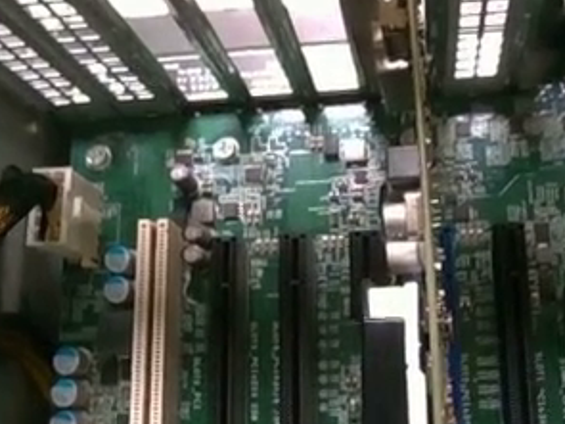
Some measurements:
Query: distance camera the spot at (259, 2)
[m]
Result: Roughly 0.181 meters from the viewpoint.
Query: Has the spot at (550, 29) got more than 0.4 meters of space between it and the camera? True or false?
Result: false
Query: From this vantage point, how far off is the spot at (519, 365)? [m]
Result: It's roughly 0.202 meters from the lens.
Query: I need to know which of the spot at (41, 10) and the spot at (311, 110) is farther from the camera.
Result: The farther one is the spot at (311, 110).
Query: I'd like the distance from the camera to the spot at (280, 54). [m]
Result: Estimated at 0.207 meters.
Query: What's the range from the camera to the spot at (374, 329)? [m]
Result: That's 0.143 meters.
